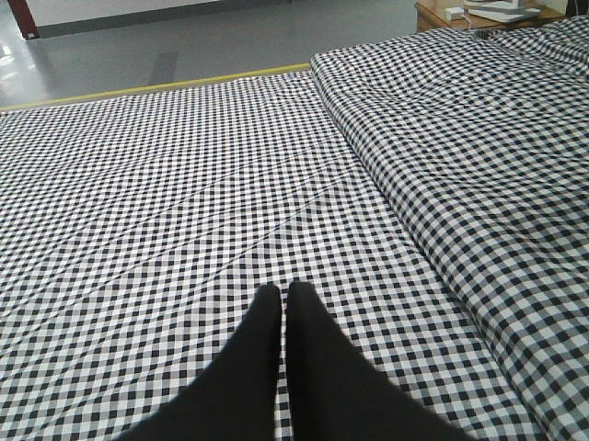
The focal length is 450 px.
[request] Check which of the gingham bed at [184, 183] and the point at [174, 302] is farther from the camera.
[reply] The gingham bed at [184, 183]
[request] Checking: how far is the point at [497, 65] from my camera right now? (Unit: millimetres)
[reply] ~1056mm
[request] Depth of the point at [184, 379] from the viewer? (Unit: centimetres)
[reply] ~57.2cm
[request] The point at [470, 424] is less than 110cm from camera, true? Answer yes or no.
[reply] Yes
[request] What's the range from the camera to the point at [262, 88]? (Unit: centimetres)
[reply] ~135.1cm
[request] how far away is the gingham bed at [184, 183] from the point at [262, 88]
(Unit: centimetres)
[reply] ~51.1cm
